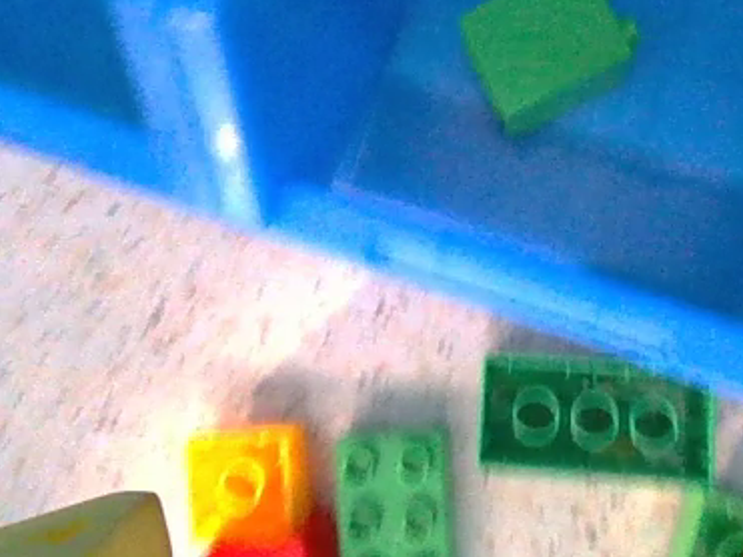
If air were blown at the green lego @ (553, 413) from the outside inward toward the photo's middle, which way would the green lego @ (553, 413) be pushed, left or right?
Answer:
left
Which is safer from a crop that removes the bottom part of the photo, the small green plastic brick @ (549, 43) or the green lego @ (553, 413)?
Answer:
the small green plastic brick
